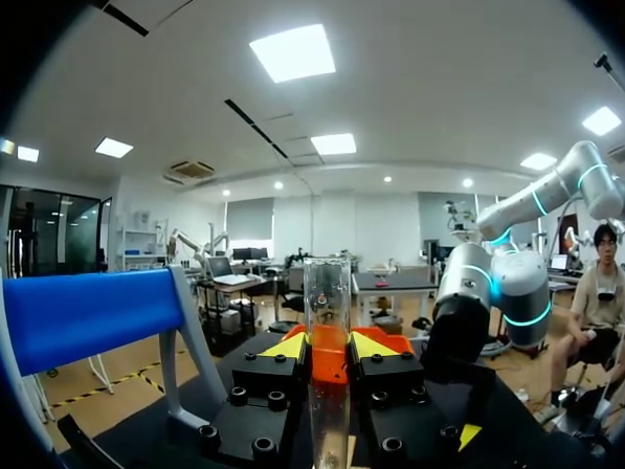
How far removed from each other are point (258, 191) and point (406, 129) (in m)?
3.65

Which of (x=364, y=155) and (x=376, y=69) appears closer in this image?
(x=376, y=69)

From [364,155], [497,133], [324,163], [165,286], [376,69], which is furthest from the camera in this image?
[324,163]

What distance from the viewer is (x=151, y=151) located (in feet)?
8.74

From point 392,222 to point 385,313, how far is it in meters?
2.99

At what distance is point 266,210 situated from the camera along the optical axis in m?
5.74

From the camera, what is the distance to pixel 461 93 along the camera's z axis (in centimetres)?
156.4

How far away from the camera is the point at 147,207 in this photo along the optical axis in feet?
12.45

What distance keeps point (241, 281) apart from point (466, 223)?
243.1 centimetres

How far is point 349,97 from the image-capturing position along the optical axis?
2023mm

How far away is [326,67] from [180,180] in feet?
12.91

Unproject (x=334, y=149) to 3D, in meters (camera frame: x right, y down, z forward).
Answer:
(0.318, -1.306, 3.210)

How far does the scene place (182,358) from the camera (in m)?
1.66

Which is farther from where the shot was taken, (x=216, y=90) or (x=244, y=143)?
(x=244, y=143)

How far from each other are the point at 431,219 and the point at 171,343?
561.0 centimetres

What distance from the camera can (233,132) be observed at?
104.69 inches

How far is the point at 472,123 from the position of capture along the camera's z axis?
1990mm

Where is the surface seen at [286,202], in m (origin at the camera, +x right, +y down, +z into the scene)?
(-0.670, -0.818, 5.634)

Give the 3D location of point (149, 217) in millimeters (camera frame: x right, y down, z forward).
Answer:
(-3398, -430, 3704)

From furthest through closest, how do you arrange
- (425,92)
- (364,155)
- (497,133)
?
1. (364,155)
2. (497,133)
3. (425,92)

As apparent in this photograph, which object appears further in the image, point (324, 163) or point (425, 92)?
point (324, 163)

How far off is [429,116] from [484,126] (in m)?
0.80

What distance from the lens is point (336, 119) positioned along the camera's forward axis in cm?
247.6
